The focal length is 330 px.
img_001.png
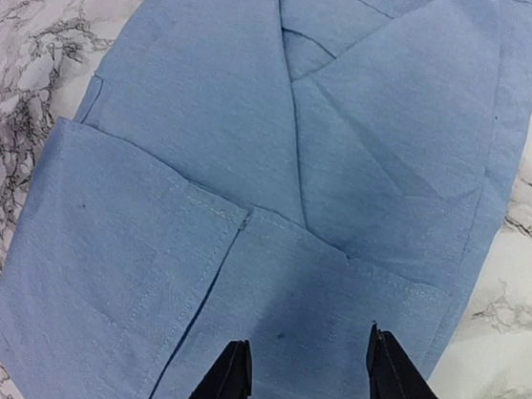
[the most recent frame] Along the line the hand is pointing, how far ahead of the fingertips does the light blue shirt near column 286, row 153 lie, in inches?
3
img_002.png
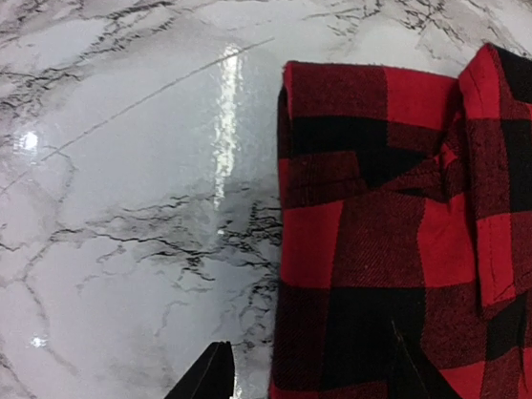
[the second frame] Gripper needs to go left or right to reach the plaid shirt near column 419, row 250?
right
